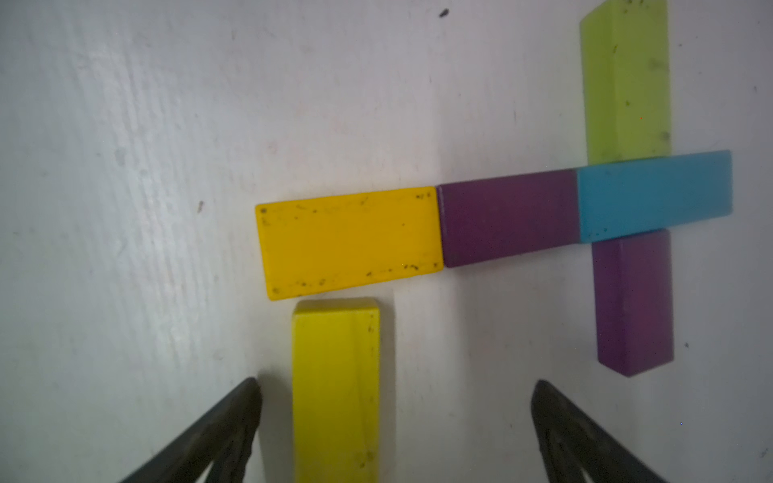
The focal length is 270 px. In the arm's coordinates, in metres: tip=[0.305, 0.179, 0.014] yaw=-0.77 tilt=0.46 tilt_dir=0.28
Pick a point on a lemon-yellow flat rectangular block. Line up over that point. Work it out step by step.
Lemon-yellow flat rectangular block: pixel (336, 389)
Where the gripper would land: (382, 375)
Offset right in the image ~ -0.018 m
Offset up in the image ~ 0.005 m (as if seen from straight overhead; perspective puts the point's pixel below the landing spot)
Image right, in the arm's axes = (cos(yaw), sin(yaw)) = (cos(-0.77), sin(-0.77)) = (0.718, -0.696)
Image up, in the arm's axes = (-sin(yaw), cos(yaw)) = (0.696, 0.718)
Move = offset right * image right + offset up * image up = -0.018 * (0.718, -0.696) + 0.005 * (0.696, 0.718) = (-0.009, 0.016) m
Goal = tip + move = (0.305, 0.179) + (-0.009, 0.016) = (0.296, 0.195) m
Length of the move = sqrt((-0.009)**2 + 0.016**2) = 0.018 m
Lined up before the move (within 0.02 m)? 0.018 < 0.02, so yes
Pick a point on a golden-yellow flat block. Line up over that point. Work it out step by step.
Golden-yellow flat block: pixel (348, 242)
Where the gripper would land: (382, 375)
Offset right in the image ~ -0.015 m
Offset up in the image ~ 0.050 m
Image right, in the arm's axes = (cos(yaw), sin(yaw)) = (cos(-0.77), sin(-0.77)) = (0.718, -0.696)
Image up, in the arm's axes = (-sin(yaw), cos(yaw)) = (0.696, 0.718)
Move = offset right * image right + offset up * image up = -0.015 * (0.718, -0.696) + 0.050 * (0.696, 0.718) = (0.024, 0.046) m
Goal = tip + move = (0.305, 0.179) + (0.024, 0.046) = (0.329, 0.225) m
Length of the move = sqrt(0.024**2 + 0.046**2) = 0.052 m
Lined up before the move (within 0.02 m)? 0.052 >= 0.02, so no
